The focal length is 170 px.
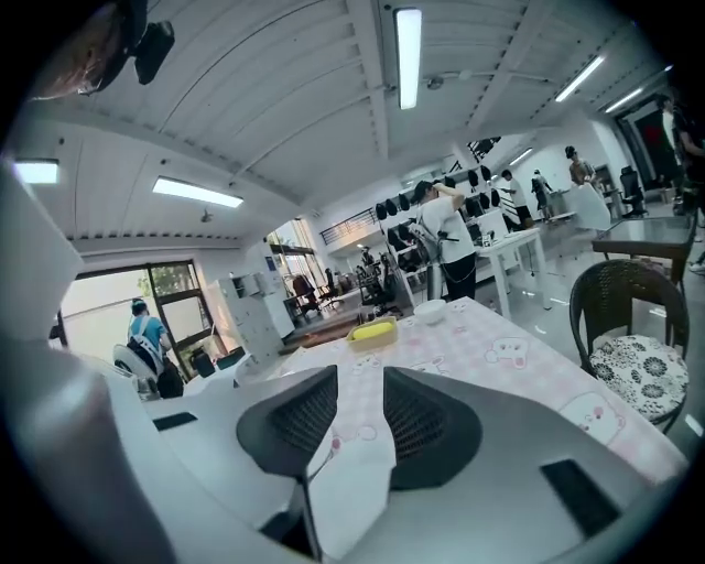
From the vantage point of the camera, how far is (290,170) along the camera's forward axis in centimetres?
232.7

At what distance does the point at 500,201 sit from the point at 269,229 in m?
4.62

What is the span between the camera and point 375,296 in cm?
279.4

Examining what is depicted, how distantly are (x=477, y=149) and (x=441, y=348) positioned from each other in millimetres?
5888

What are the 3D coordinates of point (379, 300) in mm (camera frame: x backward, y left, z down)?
(-2781, -400, 241)

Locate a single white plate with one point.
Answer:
[351, 485]

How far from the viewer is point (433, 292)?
5.057ft

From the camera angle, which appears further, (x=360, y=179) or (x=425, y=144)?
(x=360, y=179)

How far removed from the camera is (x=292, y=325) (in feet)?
13.24

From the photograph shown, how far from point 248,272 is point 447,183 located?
14.802 feet

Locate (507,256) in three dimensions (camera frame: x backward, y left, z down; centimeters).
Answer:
(-219.4, -252.5, -49.8)

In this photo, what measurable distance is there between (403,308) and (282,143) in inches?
129.04

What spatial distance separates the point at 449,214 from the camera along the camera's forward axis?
1283 millimetres

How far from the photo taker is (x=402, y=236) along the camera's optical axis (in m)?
2.42

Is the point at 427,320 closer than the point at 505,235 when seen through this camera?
Yes

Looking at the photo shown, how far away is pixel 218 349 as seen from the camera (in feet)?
8.82

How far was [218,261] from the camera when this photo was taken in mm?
3020

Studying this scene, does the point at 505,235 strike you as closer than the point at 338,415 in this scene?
No
